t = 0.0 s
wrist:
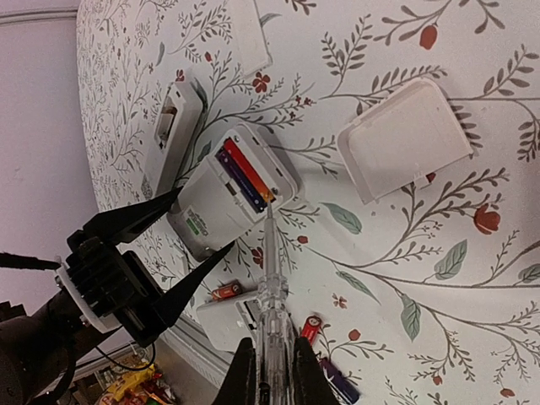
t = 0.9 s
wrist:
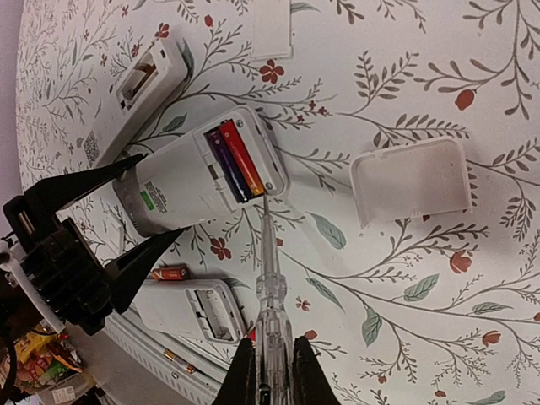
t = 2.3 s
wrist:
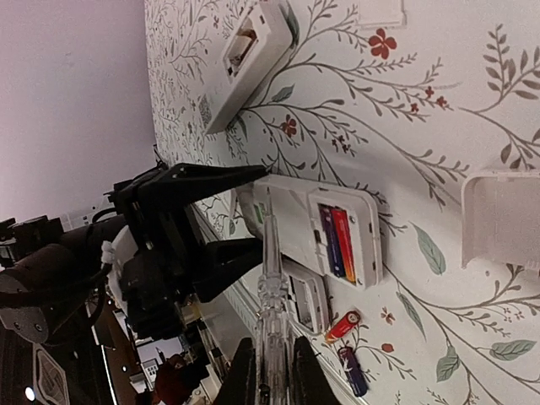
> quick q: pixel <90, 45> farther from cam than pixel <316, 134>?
yes
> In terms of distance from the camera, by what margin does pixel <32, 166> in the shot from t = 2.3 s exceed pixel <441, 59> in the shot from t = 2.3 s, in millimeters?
491
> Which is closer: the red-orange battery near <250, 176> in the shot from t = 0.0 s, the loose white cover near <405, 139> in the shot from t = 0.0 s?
loose white cover
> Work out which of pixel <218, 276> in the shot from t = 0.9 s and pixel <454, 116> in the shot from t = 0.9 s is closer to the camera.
pixel <454, 116> in the shot from t = 0.9 s
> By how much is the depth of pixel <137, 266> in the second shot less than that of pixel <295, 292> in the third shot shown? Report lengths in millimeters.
36
